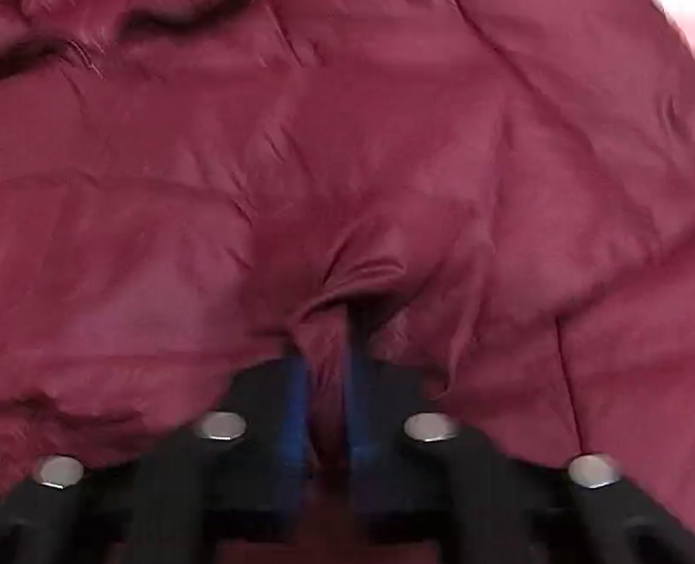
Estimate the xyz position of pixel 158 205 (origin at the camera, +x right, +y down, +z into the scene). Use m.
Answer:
(-0.061, -0.023, 0.162)

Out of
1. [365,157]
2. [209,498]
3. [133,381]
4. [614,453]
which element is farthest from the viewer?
[365,157]

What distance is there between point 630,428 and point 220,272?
4.58 inches

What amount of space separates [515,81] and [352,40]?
0.07 meters

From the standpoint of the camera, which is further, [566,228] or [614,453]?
[566,228]

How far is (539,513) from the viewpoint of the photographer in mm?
72

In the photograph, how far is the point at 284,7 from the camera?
206 millimetres

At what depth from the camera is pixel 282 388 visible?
0.10 m

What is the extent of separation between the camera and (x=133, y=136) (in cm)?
18.9

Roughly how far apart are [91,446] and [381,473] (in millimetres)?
95

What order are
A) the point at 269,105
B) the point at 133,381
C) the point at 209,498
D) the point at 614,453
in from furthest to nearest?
the point at 269,105 → the point at 133,381 → the point at 614,453 → the point at 209,498

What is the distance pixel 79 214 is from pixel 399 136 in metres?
0.11

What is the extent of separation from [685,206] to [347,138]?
10.9 centimetres

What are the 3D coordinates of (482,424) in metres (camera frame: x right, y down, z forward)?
(0.033, 0.035, 0.124)

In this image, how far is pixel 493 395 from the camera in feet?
0.42

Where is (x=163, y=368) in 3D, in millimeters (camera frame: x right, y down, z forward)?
(-49, 24, 135)

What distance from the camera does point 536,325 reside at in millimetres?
134

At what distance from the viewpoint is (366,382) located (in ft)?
0.32

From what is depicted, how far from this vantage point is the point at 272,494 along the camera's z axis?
73mm

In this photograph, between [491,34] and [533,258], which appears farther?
[491,34]

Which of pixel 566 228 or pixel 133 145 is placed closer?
pixel 566 228

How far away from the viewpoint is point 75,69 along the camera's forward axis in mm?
227

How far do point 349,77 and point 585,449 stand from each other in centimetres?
14.0
